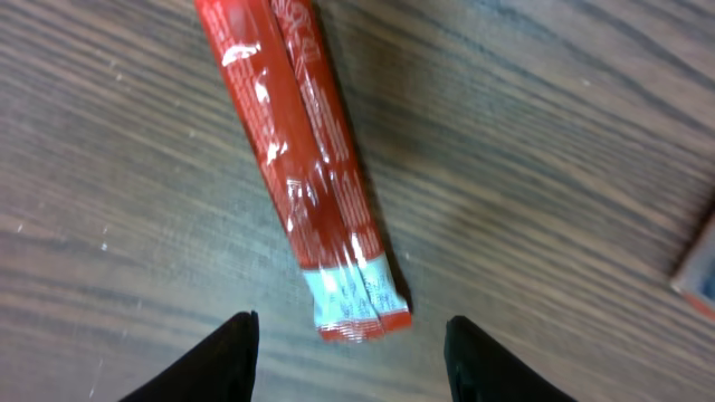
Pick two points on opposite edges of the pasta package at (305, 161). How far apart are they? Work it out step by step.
True span ≈ 2.7 cm
Endpoints: (264, 177), (351, 145)
Apparent span = √((351 - 264)² + (177 - 145)²) = 93 px
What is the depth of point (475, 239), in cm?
11.8
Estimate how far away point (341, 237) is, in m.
0.111
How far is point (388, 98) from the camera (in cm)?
10.4
